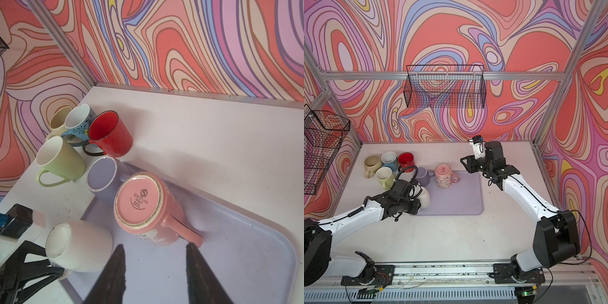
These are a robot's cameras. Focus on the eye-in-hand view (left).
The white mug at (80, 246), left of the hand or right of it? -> Confirmed: left.
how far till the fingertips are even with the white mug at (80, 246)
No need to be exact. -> 0.14m forward.
